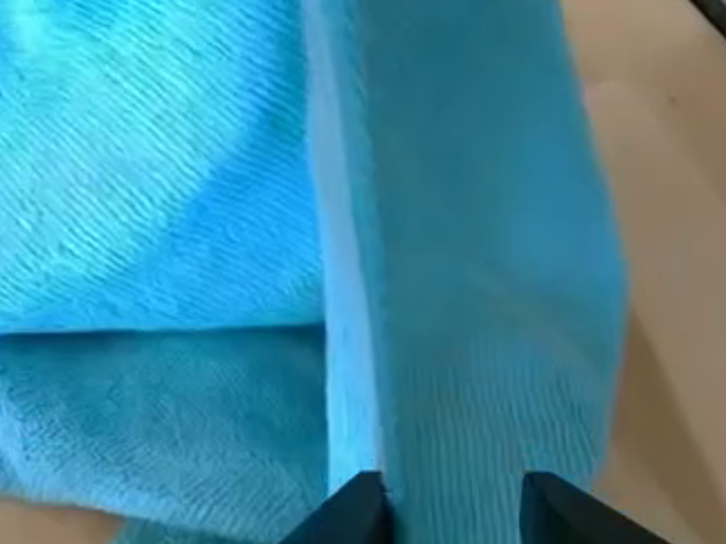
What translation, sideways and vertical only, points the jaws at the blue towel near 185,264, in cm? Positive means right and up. (-6.2, 2.2)
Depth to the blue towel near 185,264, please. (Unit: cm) 17.5
